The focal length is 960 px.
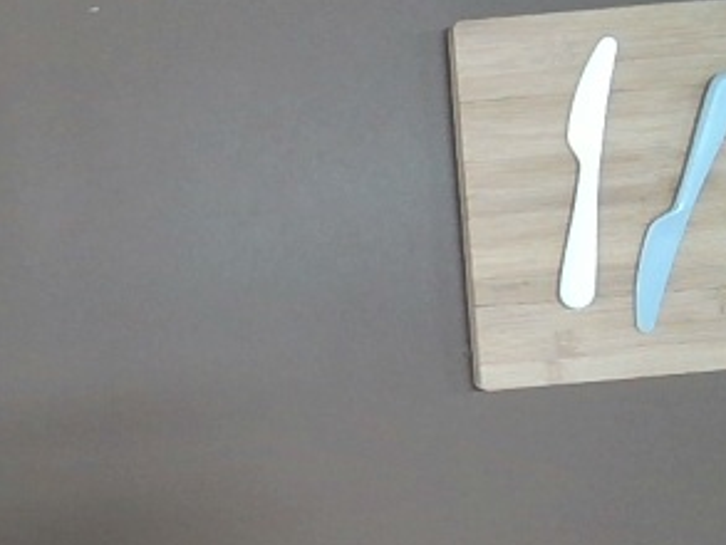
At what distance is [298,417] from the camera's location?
63.2 cm

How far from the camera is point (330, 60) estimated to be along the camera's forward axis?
0.636m

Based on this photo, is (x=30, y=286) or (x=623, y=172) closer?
(x=30, y=286)

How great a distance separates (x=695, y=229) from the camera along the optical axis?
65.6 cm

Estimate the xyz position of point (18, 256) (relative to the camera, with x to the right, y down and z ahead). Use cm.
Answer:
(-22.5, -1.1, 60.5)

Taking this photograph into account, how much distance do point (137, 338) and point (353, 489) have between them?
0.573ft

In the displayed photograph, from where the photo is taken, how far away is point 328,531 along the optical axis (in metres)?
0.635

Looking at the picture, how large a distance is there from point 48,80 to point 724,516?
53.5 centimetres

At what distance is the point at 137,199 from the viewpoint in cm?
61.7

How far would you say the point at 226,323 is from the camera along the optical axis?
625mm

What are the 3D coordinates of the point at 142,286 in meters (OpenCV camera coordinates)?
(-0.145, 0.009, 0.617)

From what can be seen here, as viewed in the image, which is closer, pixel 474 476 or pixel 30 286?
pixel 30 286

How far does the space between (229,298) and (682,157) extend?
306 millimetres

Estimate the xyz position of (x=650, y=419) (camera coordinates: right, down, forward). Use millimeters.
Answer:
(189, 99, 667)

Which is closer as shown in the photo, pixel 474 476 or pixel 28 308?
pixel 28 308

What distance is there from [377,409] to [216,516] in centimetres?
12.8

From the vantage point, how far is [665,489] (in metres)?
0.669

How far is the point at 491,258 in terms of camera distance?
2.093 feet

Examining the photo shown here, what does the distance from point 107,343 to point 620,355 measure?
0.334m

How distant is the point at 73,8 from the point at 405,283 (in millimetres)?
281

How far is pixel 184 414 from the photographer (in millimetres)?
621
